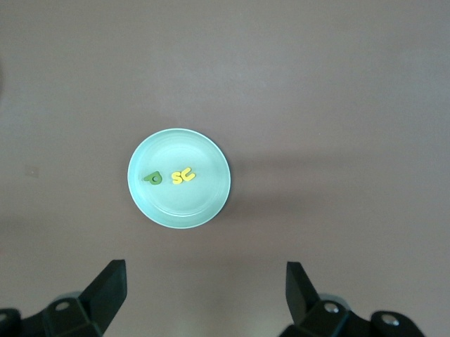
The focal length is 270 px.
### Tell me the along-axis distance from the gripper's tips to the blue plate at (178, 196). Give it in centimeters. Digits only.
38.5

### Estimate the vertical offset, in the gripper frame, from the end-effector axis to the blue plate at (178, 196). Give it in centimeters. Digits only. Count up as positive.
-4.0

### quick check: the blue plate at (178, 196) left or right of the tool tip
left

